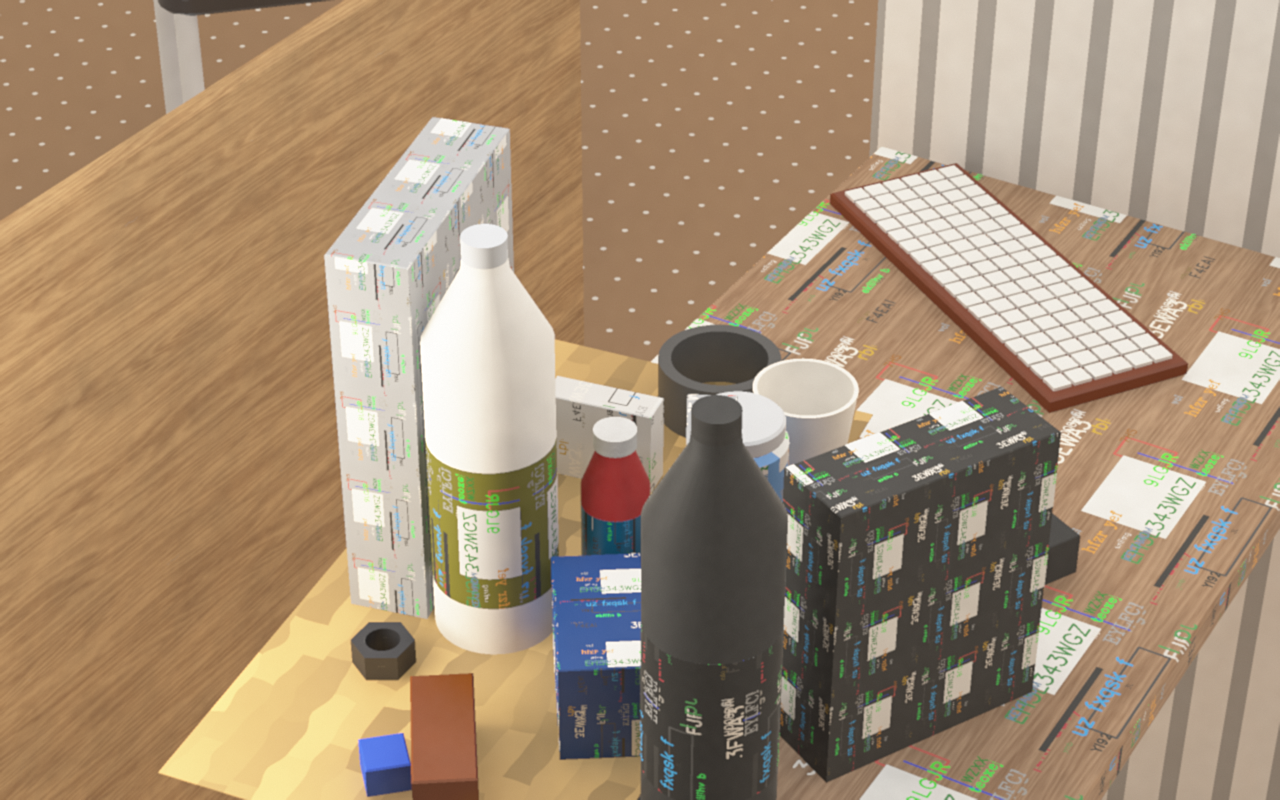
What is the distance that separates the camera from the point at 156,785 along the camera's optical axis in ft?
7.626

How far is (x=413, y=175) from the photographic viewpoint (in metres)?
1.810

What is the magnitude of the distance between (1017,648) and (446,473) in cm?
39.9

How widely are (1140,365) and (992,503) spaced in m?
0.472

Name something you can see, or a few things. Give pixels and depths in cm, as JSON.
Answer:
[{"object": "nut", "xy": [383, 651], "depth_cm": 181.5}]

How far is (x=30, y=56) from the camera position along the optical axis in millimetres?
4096

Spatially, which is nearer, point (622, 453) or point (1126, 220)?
point (622, 453)

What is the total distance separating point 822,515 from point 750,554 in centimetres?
9.2

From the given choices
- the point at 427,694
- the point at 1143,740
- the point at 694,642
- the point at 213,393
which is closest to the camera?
the point at 694,642

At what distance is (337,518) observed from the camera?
2.458 m

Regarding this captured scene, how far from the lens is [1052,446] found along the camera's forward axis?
1692 mm

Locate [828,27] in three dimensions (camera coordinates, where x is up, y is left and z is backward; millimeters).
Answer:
(585, -296, -4182)

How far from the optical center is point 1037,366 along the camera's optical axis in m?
2.113

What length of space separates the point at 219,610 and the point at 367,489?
550mm

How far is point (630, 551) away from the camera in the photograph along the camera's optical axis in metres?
1.840

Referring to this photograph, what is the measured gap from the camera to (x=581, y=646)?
1.731 m

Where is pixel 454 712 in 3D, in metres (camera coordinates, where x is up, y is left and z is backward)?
(-0.202, 0.120, -1.724)
